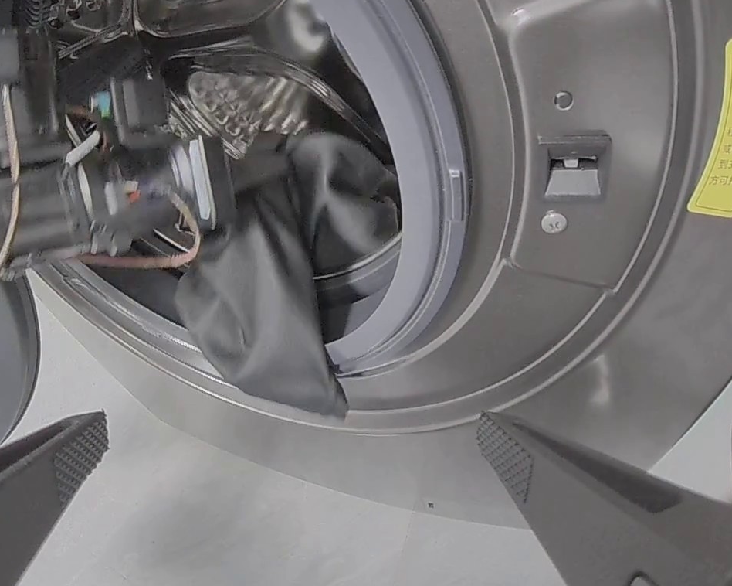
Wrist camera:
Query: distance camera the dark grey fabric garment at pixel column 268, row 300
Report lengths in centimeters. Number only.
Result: 24.5
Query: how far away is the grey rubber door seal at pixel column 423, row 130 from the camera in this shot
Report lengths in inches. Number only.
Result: 4.4
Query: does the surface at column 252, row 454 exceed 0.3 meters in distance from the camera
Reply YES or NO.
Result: YES.
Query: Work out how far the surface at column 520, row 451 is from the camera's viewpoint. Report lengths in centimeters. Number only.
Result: 9.4
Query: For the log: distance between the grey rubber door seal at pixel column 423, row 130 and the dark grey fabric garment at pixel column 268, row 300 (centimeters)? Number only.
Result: 16.2
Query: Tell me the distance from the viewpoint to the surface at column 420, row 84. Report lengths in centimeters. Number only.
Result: 10.4
